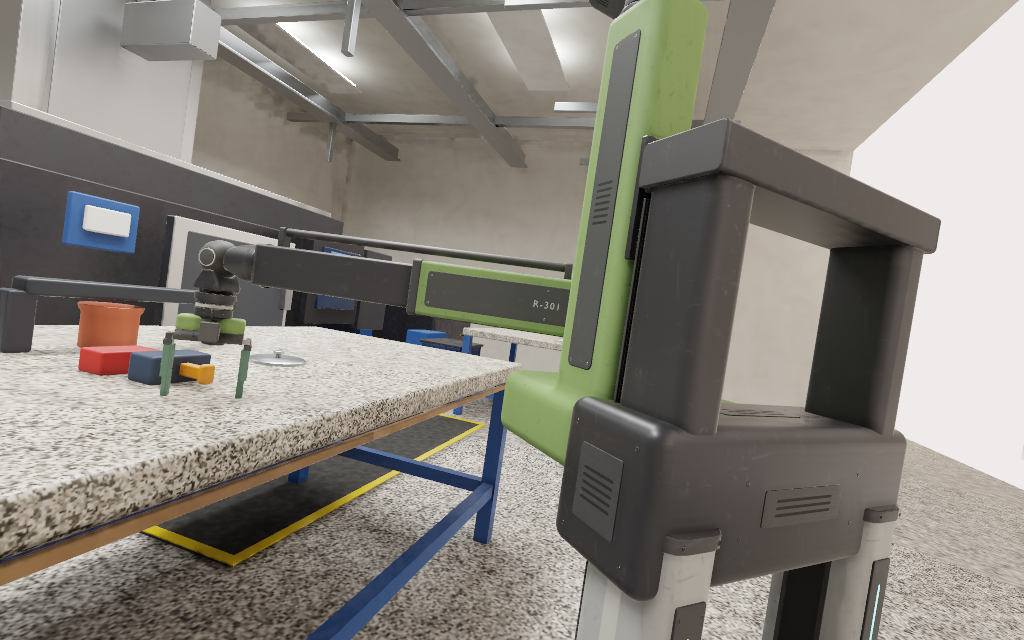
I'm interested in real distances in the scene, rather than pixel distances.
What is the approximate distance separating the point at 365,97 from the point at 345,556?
7694 millimetres

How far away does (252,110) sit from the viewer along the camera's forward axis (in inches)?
295.54

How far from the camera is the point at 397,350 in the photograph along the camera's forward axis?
2.068 meters

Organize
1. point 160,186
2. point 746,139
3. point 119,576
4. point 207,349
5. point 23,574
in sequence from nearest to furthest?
point 746,139 → point 23,574 → point 207,349 → point 119,576 → point 160,186

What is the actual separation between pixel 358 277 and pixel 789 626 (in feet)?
2.761

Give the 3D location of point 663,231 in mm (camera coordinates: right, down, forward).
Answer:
(157, -92, 490)

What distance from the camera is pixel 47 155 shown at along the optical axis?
2462mm

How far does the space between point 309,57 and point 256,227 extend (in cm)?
388.2

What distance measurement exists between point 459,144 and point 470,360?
7.897 meters

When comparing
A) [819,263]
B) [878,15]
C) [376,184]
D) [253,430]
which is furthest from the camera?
[376,184]

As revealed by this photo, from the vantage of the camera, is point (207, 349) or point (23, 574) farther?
point (207, 349)

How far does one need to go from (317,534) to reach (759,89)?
21.629ft

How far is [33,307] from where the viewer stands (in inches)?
41.65

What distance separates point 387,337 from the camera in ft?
18.964

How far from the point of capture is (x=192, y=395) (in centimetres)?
91.5

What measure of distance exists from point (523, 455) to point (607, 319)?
10.652ft

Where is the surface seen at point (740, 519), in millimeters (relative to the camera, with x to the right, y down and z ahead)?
(234, 204, 483)

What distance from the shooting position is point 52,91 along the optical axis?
10.139ft

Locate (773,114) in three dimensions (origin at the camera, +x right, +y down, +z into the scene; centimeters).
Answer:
(353.7, -277.9, 639.5)

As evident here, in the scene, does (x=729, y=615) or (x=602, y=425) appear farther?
(x=729, y=615)

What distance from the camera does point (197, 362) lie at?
1.020m

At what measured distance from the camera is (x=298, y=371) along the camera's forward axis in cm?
129.5
